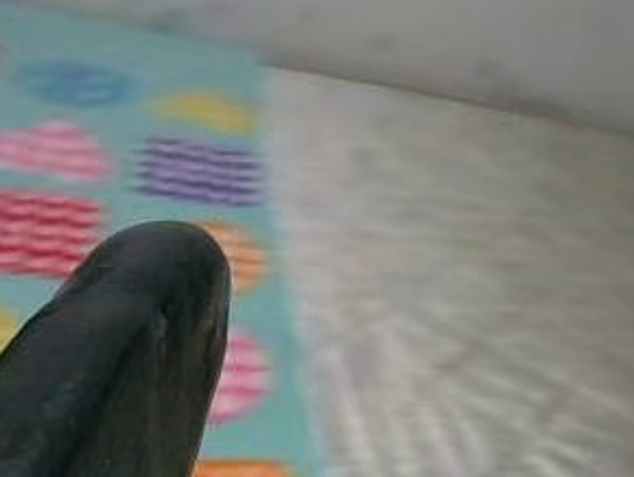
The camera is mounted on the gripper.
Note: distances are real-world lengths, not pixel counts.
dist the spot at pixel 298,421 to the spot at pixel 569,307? 378mm
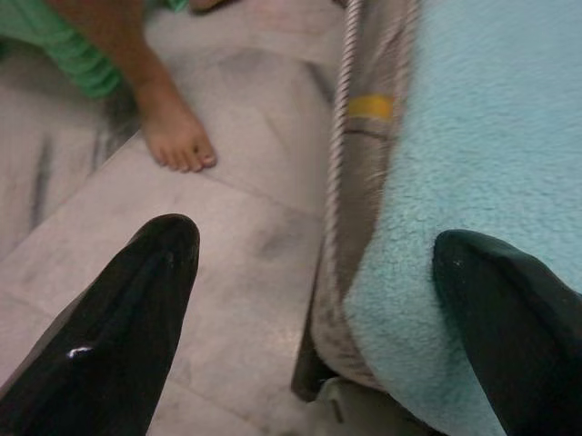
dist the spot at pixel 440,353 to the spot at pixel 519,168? 58mm
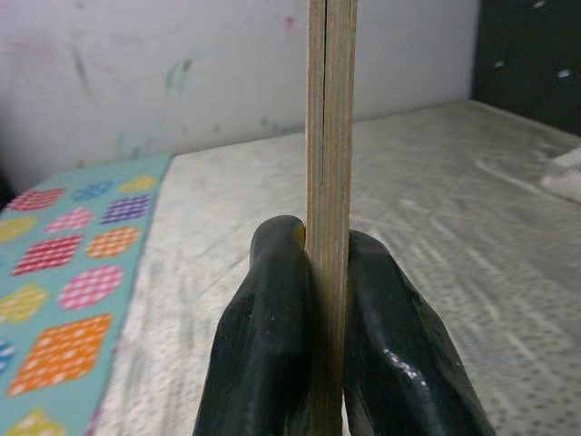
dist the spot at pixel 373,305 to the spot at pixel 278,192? 976mm
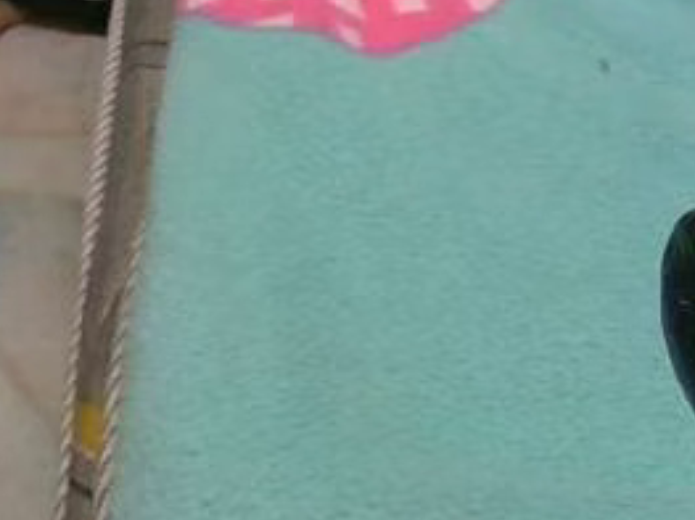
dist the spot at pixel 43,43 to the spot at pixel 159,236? 809mm
